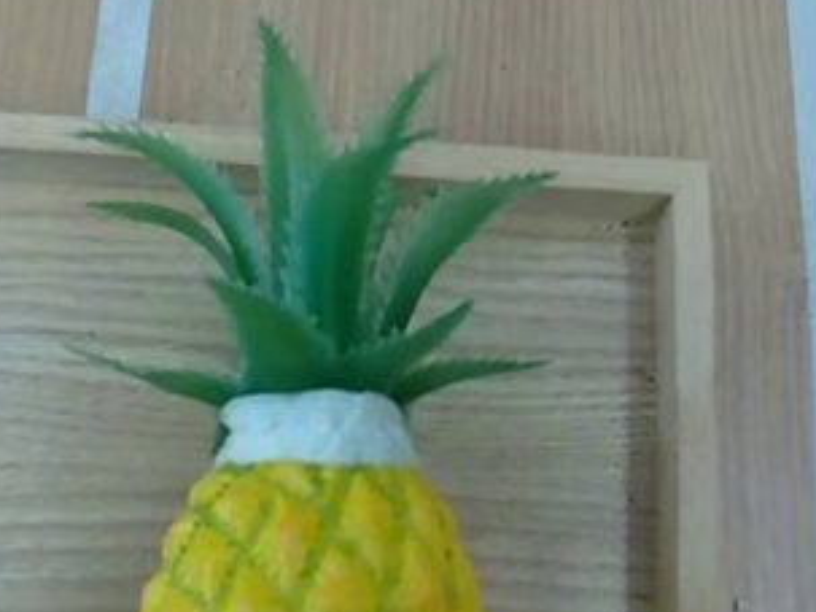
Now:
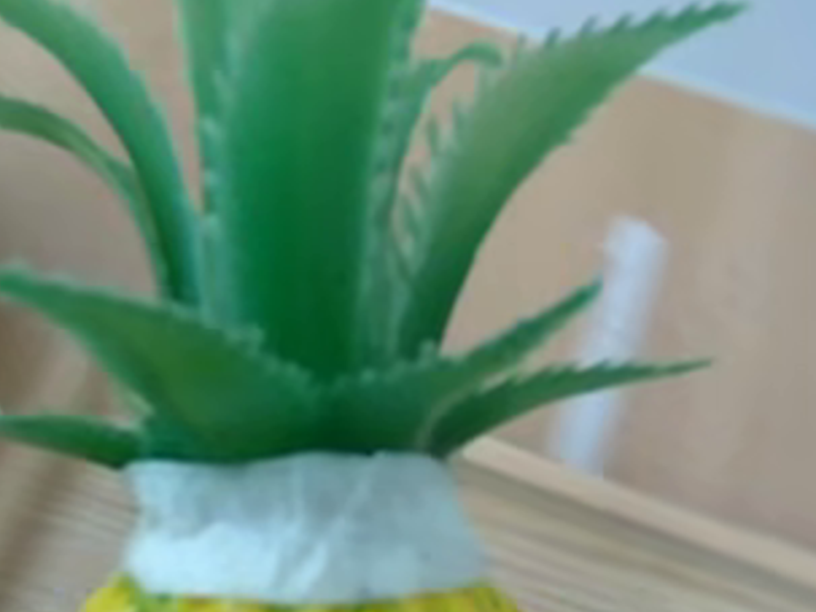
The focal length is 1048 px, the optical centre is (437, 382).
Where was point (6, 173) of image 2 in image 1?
out of view
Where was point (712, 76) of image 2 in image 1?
out of view
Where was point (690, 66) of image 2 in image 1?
out of view
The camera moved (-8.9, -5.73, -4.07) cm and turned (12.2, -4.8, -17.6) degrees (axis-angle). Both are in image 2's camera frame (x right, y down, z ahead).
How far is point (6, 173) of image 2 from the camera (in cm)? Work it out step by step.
Same point in image 1: out of view, so can't triangulate
Depth by eye ~ 32.0 cm
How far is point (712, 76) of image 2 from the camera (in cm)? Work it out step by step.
Same point in image 1: out of view, so can't triangulate
Depth by eye ~ 34.1 cm
